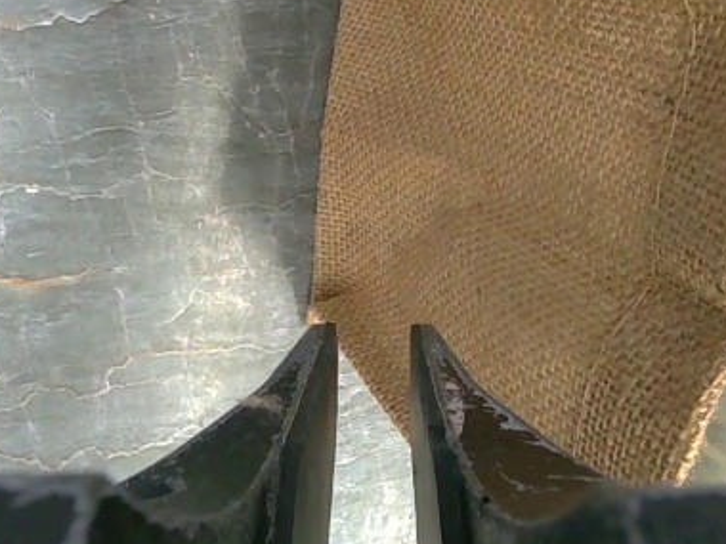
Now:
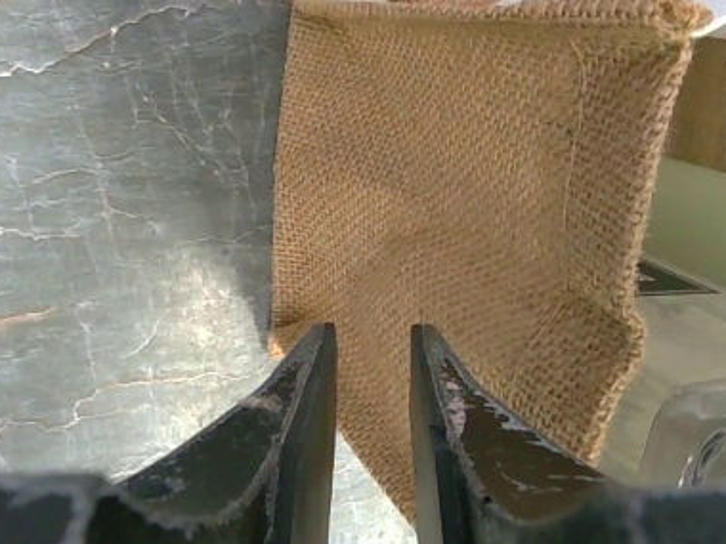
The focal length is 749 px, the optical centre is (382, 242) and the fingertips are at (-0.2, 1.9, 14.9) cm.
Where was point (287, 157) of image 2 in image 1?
[336, 122]
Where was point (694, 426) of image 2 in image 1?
out of view
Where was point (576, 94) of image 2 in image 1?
[680, 58]
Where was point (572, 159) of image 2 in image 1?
[671, 130]
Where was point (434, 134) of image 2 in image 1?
[500, 101]
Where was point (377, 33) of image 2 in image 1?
out of view
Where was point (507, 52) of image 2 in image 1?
[598, 12]
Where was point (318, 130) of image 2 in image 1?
[370, 94]
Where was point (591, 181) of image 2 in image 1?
[696, 154]
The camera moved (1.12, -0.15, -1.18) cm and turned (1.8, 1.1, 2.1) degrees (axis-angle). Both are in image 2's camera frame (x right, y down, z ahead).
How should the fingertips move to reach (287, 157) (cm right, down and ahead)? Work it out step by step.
Match in image 1: (336, 122)
Lens distortion: small
With the camera's turn undone = (336, 122) rotated by (-1.8, -1.1, -2.1) degrees = (318, 148)
Shift in x = 318 − 287 = 31 px
Pixels from centre = 318 − 382 = -64 px
Depth = (focal length × move right − pixels from centre × move ahead) / shift = (749 × 1.12 − (-64) × (-1.18)) / 31 = (838.88 − 75.52) / 31 = 763.36 / 31 = 24.6 cm
Right of the camera = (x − centre x) × depth / focal length = (287 − 382) × 24.6 / 749 = -3.1 cm
Down from the camera = (y − centre y) × depth / focal length = (157 − 242) × 24.6 / 749 = -2.8 cm
Offset = (right, down, depth) − fingertips = (-3.1, -2.8, 24.6) − (-0.2, 1.9, 14.9) = (-2.9, -4.7, 9.7) cm
Would the fingertips close on that exact spot? no
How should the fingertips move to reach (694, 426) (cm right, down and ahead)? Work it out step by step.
Match in image 1: out of view, so can't triangulate
Depth ≈ 13.6 cm
Right of the camera = (x − centre x) × depth / focal length = (694 − 382) × 13.6 / 749 = 5.7 cm
Down from the camera = (y − centre y) × depth / focal length = (426 − 242) × 13.6 / 749 = 3.3 cm
Offset = (right, down, depth) − fingertips = (5.7, 3.3, 13.6) − (-0.2, 1.9, 14.9) = (5.9, 1.4, -1.3) cm
Would the fingertips close on that exact spot? no
